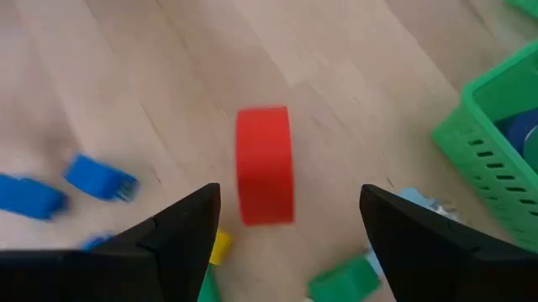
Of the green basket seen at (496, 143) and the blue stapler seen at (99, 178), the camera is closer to the green basket.
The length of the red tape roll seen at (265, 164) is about six centimetres.
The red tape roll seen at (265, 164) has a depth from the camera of twelve centimetres.
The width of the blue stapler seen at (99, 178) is two centimetres.
